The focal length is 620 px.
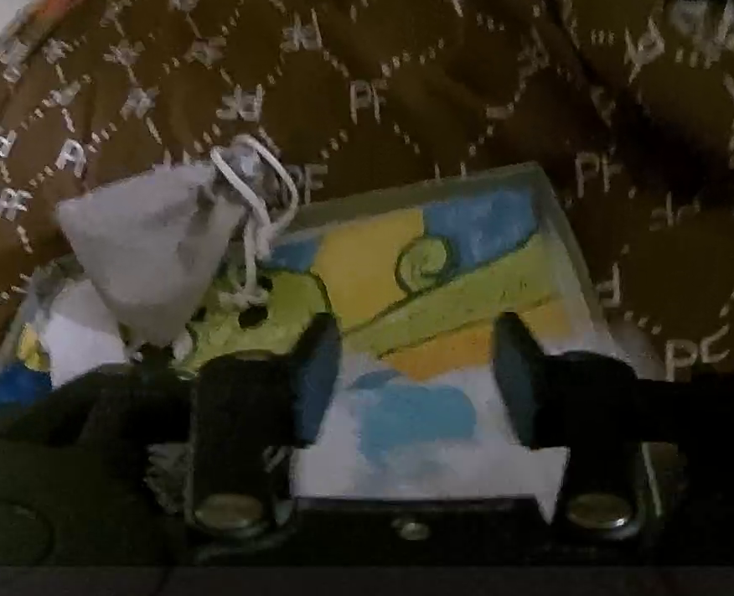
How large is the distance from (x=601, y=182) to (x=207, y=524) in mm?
304

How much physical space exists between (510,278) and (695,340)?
110 mm

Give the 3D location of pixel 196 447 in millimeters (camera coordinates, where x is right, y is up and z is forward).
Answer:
(-22, -19, 75)

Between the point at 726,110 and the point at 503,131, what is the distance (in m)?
0.14

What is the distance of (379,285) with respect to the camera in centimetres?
33.8

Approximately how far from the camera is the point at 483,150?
0.36 m

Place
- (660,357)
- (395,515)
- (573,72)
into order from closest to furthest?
(395,515) → (660,357) → (573,72)

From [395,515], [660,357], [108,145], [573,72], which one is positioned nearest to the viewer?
[395,515]

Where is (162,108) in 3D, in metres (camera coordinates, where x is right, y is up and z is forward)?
(-0.154, 0.134, 0.430)

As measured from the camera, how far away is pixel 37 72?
511 mm

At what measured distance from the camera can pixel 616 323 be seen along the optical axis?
0.775ft

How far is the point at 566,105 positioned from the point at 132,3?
0.42m

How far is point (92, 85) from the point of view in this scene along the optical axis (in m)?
0.47

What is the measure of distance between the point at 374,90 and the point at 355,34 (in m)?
0.05

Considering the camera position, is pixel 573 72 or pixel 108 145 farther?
pixel 108 145

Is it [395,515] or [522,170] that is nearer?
[395,515]

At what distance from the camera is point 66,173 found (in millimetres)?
436

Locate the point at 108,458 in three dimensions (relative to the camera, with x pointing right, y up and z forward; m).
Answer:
(-0.032, -0.020, 0.071)

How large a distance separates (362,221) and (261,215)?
0.198ft

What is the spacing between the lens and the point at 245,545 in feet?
0.20

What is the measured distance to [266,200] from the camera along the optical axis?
1.228 feet

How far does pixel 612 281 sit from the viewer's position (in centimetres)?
25.6

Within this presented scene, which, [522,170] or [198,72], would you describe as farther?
[198,72]
